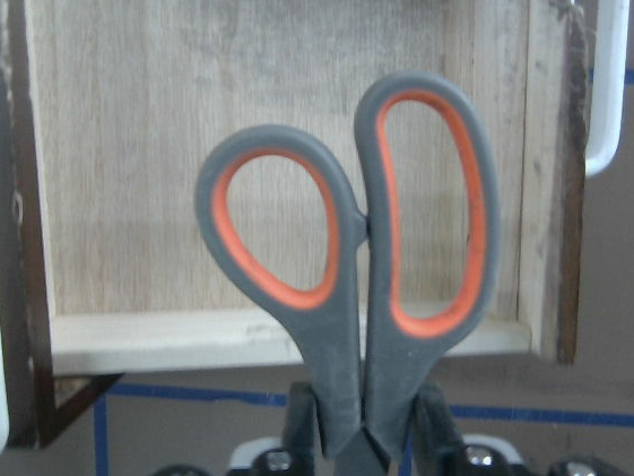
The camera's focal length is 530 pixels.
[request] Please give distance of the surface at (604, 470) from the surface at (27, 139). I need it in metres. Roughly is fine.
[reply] About 0.19 metres, straight-line.
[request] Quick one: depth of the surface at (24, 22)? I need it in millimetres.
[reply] Maybe 172 millimetres.
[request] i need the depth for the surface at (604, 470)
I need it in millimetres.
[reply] Estimated at 105 millimetres.
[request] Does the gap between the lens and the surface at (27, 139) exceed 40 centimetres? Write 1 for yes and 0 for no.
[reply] 0
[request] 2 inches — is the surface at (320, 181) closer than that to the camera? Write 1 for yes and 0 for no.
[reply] 0
